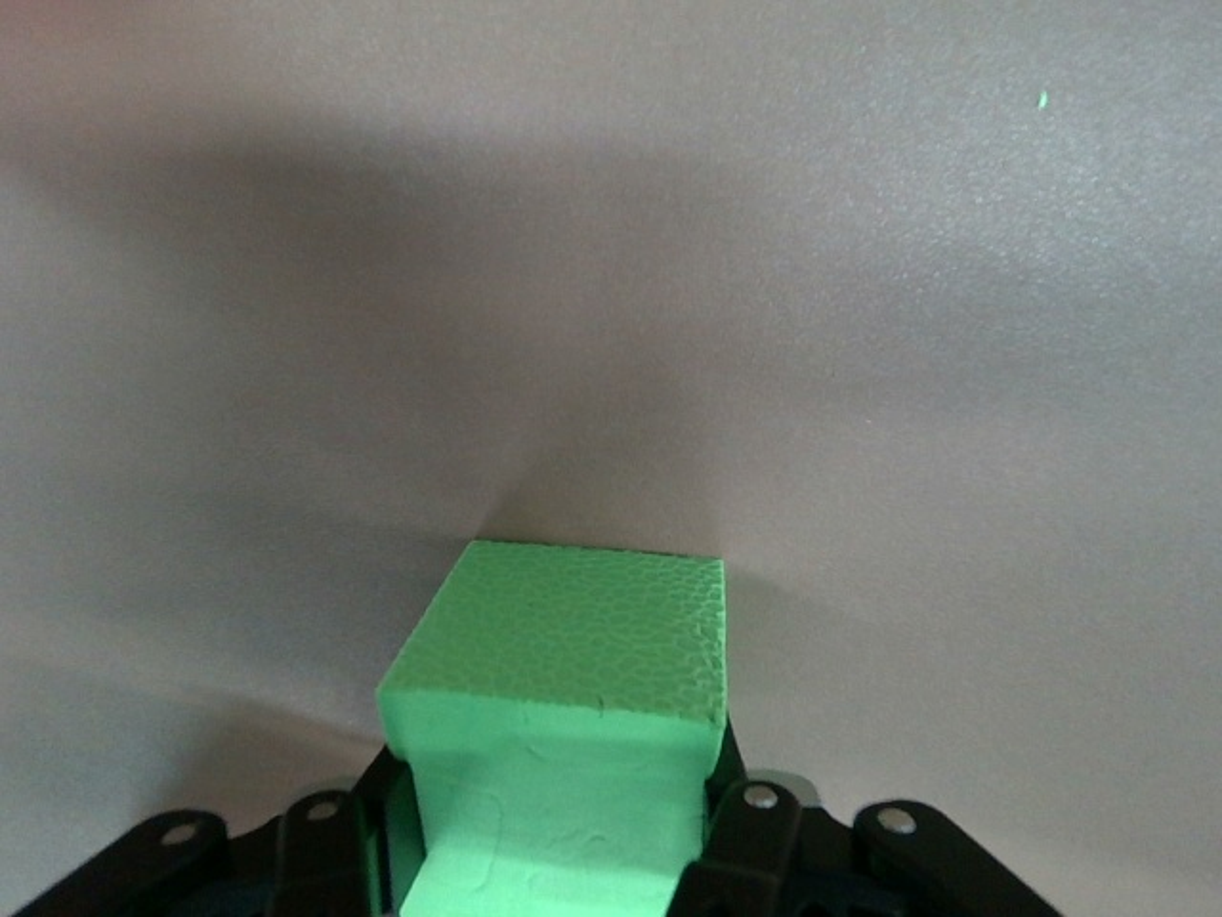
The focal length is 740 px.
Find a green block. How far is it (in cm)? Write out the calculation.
Pixel: (554, 696)
Edge pixels: (386, 729), (722, 729)
Apparent size = 722 - 386 = 336 px
Physical size ≈ 5.5 cm
Distance from the camera = focal length × physical size / apparent size = 740 × 5.5 / 336 = 12.1 cm
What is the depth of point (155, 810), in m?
0.220
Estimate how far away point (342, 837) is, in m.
0.105
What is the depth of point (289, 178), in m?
0.154
